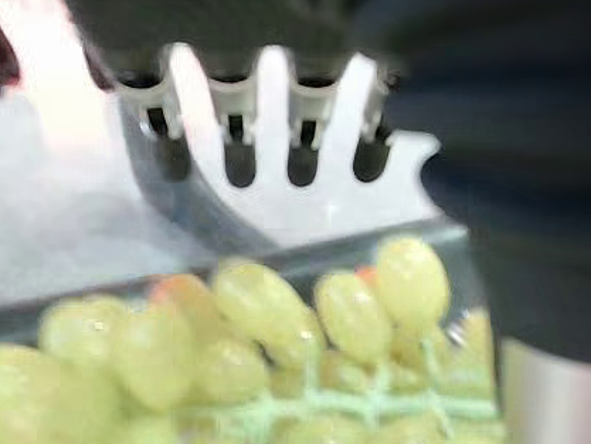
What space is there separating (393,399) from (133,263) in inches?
5.99

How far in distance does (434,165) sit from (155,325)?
75 mm

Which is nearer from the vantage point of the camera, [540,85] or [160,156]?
[540,85]

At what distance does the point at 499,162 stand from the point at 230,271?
8.8 centimetres

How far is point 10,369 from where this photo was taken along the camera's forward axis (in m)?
0.103

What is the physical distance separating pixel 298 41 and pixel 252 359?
0.078 metres

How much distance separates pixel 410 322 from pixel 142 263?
0.142 metres

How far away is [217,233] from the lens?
9.66 inches

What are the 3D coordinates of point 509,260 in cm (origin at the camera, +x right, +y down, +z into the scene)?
(2.4, 0.4, 5.1)

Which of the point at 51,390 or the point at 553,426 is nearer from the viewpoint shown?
the point at 553,426

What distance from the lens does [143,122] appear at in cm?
12.7

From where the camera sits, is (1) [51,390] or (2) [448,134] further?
(1) [51,390]

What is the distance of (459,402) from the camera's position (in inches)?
4.69

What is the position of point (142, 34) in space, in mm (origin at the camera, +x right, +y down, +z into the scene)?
(-26, -31, 80)

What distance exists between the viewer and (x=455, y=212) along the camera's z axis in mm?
56

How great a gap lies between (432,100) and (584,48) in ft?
0.050

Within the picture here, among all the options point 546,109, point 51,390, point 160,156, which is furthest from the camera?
point 160,156

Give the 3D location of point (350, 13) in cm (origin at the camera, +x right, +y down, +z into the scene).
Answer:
(0.7, -2.6, 6.0)

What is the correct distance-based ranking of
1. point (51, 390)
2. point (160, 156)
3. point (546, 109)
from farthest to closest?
point (160, 156) > point (51, 390) > point (546, 109)

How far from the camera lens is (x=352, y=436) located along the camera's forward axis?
10.9 cm

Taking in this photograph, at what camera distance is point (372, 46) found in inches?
2.41

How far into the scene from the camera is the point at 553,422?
5.1 centimetres

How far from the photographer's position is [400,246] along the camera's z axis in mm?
144
